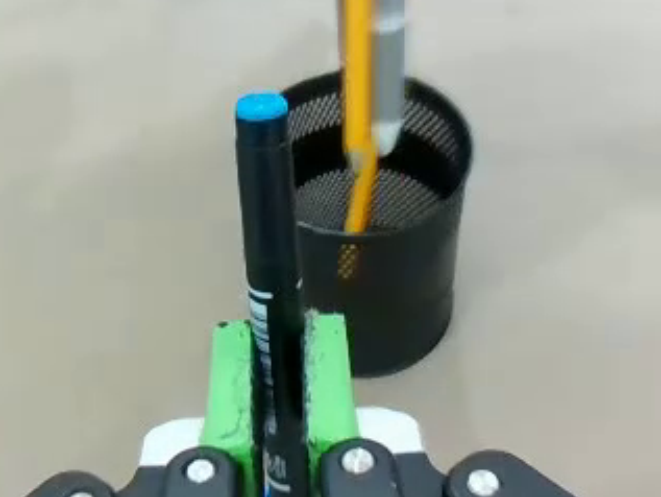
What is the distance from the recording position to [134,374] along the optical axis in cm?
32.1

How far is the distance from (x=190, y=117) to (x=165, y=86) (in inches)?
1.34

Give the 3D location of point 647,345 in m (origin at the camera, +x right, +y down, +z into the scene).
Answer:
(0.141, 0.044, 0.313)

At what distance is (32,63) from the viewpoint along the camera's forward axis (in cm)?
45.7

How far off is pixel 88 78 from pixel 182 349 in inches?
8.11

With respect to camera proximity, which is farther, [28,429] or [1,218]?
[1,218]

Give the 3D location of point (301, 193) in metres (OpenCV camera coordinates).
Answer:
(-0.012, -0.023, 0.311)

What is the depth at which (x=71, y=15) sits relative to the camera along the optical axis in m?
0.484

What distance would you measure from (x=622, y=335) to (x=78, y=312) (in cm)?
24.9

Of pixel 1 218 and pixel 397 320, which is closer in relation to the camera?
pixel 397 320

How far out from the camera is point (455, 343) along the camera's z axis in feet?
1.057

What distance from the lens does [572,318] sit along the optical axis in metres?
0.325

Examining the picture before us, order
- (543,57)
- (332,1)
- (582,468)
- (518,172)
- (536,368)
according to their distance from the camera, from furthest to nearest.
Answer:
1. (332,1)
2. (543,57)
3. (518,172)
4. (536,368)
5. (582,468)

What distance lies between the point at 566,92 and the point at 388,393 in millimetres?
208

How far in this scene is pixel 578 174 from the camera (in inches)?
14.68

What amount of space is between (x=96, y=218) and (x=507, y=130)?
0.221 m

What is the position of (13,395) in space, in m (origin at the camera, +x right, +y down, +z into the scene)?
(-0.142, 0.068, 0.316)

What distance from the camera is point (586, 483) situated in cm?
28.0

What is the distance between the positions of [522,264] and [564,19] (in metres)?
0.190

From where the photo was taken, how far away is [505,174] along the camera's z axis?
375 millimetres

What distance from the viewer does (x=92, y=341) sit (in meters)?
0.332

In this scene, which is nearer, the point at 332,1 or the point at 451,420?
the point at 451,420

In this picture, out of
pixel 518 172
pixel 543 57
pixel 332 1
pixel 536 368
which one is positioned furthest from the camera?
pixel 332 1
